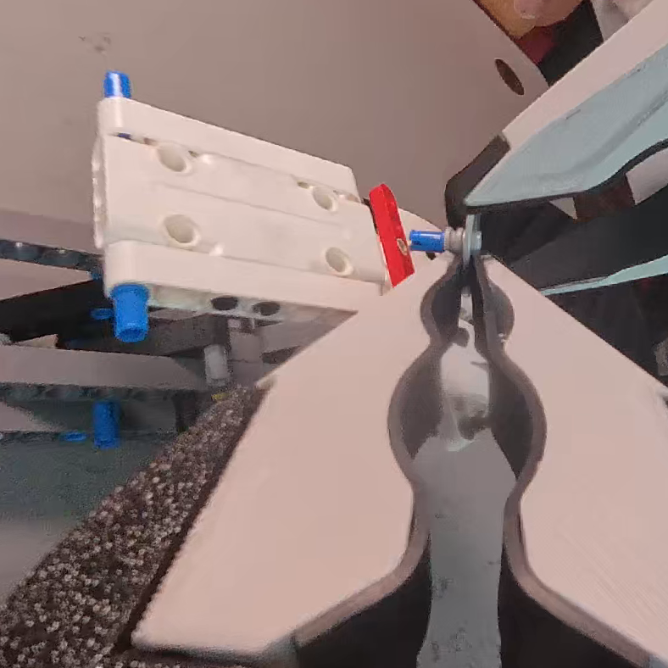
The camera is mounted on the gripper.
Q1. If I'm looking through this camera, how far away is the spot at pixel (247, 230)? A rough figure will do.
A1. Close to 5 inches.

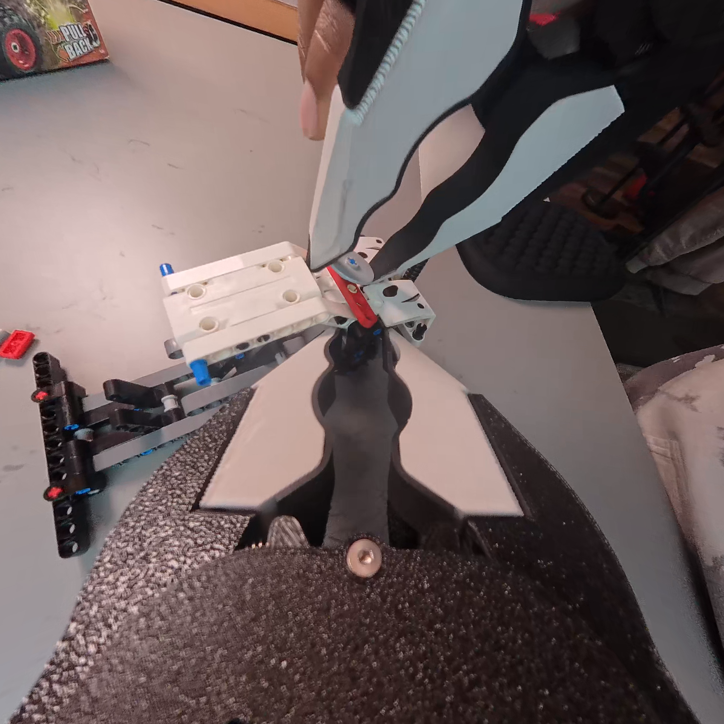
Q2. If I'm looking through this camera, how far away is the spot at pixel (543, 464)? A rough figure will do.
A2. Close to 3 inches.

